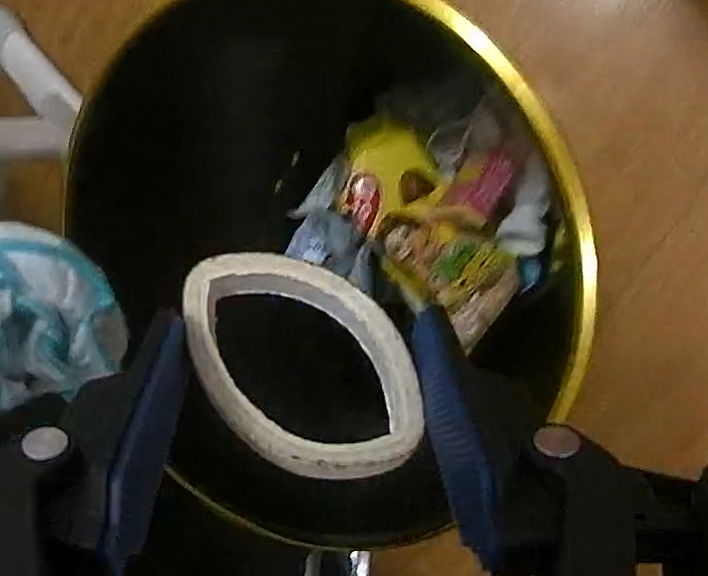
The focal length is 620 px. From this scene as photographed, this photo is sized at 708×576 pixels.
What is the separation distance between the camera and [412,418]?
125 millimetres

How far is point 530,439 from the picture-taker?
83 mm

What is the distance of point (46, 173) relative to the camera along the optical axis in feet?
2.16

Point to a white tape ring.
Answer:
(299, 364)

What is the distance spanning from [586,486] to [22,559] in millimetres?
68

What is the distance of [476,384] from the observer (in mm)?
97

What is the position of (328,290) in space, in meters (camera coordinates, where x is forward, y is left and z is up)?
(0.134, 0.005, -0.001)

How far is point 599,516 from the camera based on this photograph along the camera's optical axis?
0.224ft

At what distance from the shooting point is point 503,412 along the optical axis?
0.09 meters

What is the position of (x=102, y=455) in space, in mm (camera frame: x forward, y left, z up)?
(78, 34, -24)

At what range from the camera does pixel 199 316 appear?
0.13 metres

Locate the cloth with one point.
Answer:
(10, 314)

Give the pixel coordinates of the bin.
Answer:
(573, 215)

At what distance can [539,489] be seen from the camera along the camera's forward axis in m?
0.08
